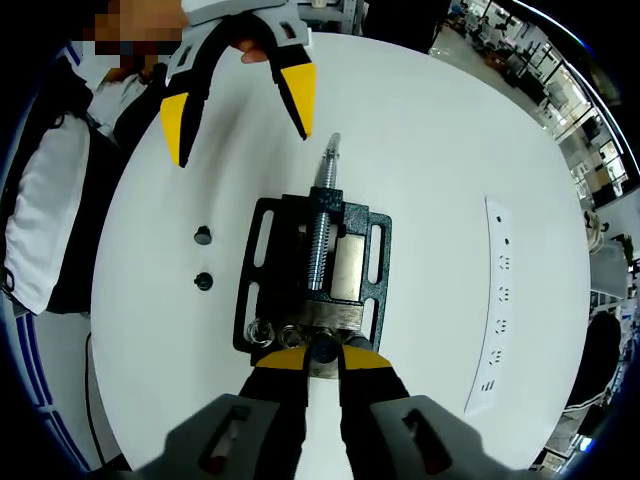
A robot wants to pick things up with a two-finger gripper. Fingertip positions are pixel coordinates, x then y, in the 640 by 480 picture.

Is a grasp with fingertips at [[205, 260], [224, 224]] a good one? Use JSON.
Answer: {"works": false, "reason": "slips"}

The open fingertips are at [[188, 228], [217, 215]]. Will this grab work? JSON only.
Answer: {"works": false, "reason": "slips"}

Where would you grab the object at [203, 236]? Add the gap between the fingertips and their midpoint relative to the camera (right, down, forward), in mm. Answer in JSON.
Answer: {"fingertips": [[195, 254], [213, 219]], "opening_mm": 42, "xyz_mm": [-125, -10, 196]}

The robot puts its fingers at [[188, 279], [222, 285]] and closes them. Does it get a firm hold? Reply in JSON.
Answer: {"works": true}

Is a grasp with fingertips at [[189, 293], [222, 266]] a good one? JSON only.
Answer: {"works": false, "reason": "slips"}

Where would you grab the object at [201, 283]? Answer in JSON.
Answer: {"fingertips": [[190, 281], [219, 281]]}

